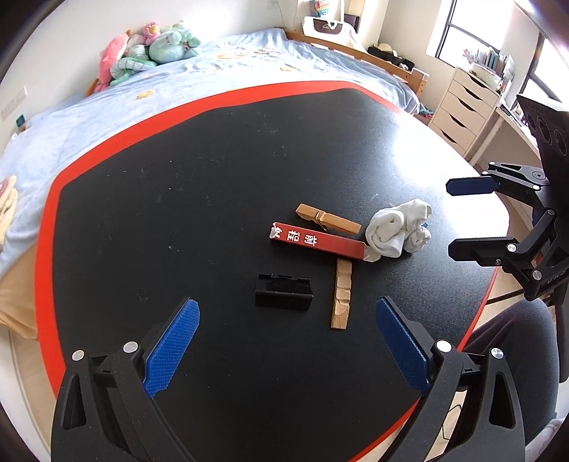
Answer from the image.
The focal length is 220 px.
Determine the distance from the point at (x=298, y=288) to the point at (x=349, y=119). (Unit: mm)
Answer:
around 301 millimetres
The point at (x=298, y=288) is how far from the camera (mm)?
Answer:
around 155 millimetres
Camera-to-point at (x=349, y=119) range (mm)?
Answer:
around 316 millimetres
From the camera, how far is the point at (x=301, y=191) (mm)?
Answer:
around 218 millimetres
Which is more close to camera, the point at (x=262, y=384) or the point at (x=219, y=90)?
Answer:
the point at (x=262, y=384)
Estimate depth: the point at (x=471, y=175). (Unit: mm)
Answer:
around 298 millimetres
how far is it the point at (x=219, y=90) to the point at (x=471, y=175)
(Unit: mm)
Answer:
around 637 millimetres
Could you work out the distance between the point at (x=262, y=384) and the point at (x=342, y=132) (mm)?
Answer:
around 320 millimetres
